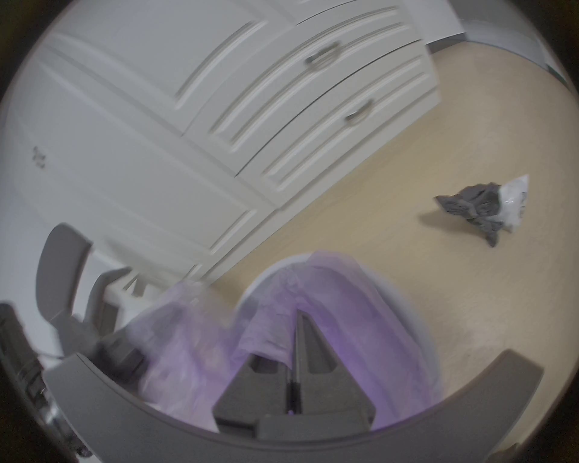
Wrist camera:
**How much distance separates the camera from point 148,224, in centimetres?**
Roughly 44.4 cm.

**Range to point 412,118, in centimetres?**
Roughly 38.7 cm.

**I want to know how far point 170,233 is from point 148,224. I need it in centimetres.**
Roughly 8.9 cm.

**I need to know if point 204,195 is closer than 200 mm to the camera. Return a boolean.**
False

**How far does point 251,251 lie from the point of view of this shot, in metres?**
Roughly 0.671 m.

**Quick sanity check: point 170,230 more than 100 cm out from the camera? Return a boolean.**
False

